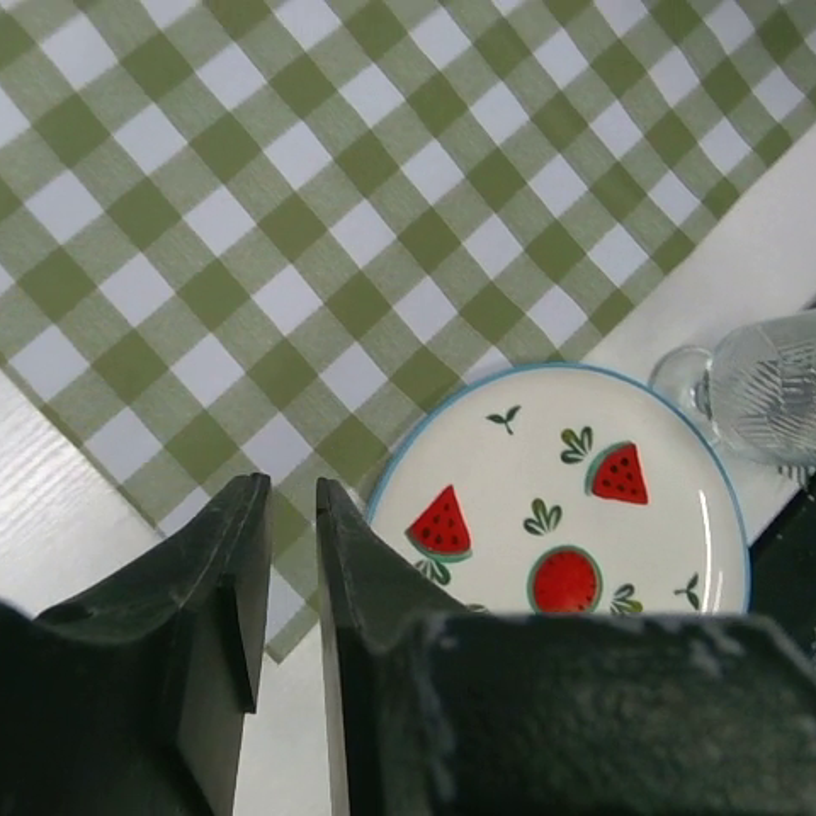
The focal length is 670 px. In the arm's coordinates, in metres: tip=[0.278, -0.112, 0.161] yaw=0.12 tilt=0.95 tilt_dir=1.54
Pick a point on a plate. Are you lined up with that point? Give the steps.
Plate: at (560, 512)
Where the gripper would land if it went straight down: (231, 465)
Offset right in the image ≈ 0.161 m
Offset up in the image ≈ -0.022 m
Image right, in the arm's axes = (cos(yaw), sin(yaw)) = (cos(0.12), sin(0.12)) = (0.993, 0.120)
Image up, in the arm's axes = (-sin(yaw), cos(yaw)) = (-0.120, 0.993)
Move = offset right · image right + offset up · image up = 0.161 · (0.993, 0.120) + (-0.022) · (-0.120, 0.993) = (0.163, -0.003) m
New position = tip + move = (0.278, -0.112) + (0.163, -0.003) = (0.441, -0.115) m
Length of the move = √(0.163² + (-0.003)²) = 0.163 m
Lined up (within 0.02 m)? 0.163 ≥ 0.02, so no
